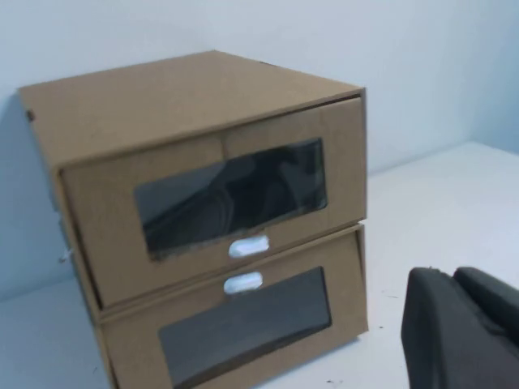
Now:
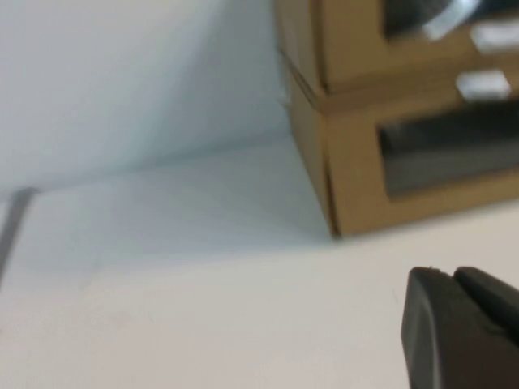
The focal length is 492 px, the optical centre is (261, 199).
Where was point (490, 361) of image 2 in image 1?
on the gripper
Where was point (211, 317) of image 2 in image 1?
out of view
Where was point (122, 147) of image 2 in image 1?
out of view
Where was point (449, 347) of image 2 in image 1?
on the gripper
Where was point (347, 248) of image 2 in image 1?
out of view
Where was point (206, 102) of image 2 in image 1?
out of view
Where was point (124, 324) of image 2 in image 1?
out of view
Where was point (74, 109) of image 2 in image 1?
out of view
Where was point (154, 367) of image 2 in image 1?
out of view
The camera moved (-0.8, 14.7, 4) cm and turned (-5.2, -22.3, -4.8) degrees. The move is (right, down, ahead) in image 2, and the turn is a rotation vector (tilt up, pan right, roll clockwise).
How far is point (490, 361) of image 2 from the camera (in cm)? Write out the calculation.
In image 1: it moves with the camera, so can't triangulate
Depth ≈ 7.9 cm
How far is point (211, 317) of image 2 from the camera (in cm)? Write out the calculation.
In image 1: out of view, so can't triangulate
Depth ≈ 41.2 cm
